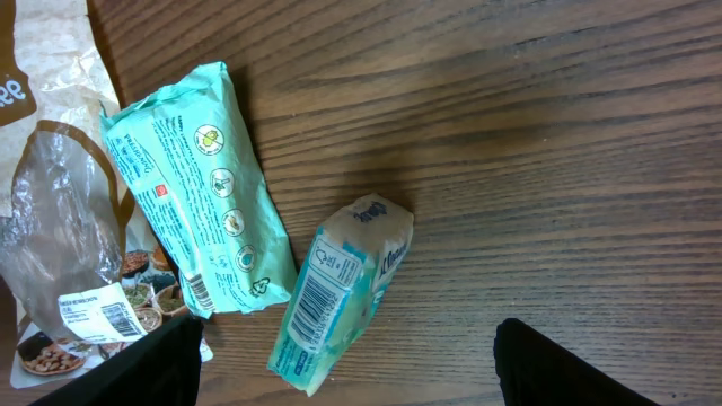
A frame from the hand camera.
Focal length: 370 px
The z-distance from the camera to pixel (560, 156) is 140 mm.
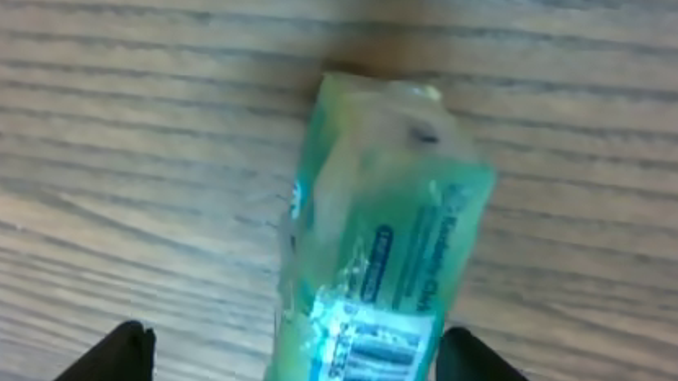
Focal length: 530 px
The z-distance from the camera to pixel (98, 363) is 75 mm.
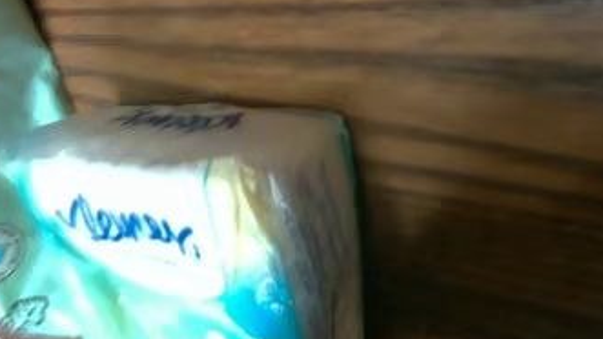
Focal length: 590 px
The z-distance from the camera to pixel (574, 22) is 62 mm.
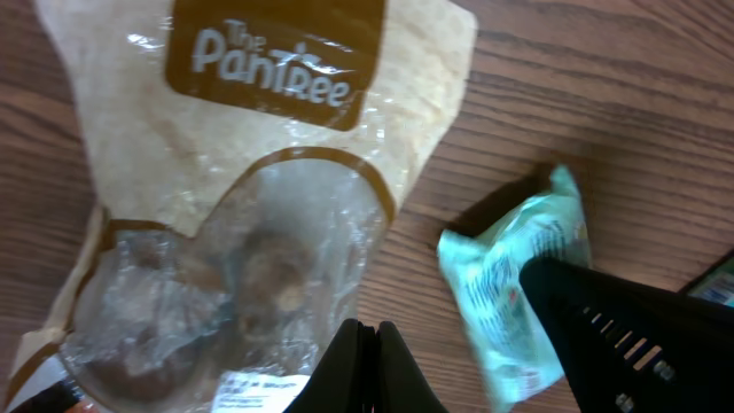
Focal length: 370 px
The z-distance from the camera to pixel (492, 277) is 171 mm.
